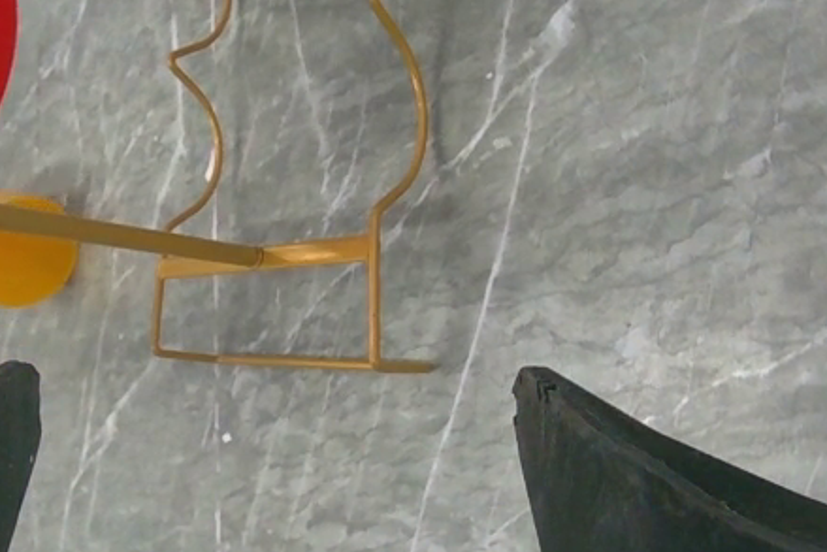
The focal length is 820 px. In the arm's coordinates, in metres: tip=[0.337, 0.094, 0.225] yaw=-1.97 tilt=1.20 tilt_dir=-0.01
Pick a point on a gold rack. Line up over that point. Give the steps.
Gold rack: at (353, 249)
Spot straight below the gripper: (704, 395)
Error right in the picture ≈ -0.128 m
Error up in the picture ≈ 0.067 m
Picture right, in the arm's axes = (cos(yaw), sin(yaw)) = (cos(-1.97), sin(-1.97)) = (-0.389, -0.921)
Picture up, in the arm's axes = (-sin(yaw), cos(yaw)) = (0.921, -0.389)
Move = error right × picture right + error up × picture up = -0.128 × (-0.389, -0.921) + 0.067 × (0.921, -0.389) = (0.111, 0.092) m
Target = tip + move = (0.337, 0.094) + (0.111, 0.092) = (0.448, 0.186) m
Length of the move = √(0.111² + 0.092²) = 0.144 m
Lined up before moving (within 0.02 m)? 0.144 ≥ 0.02, so no
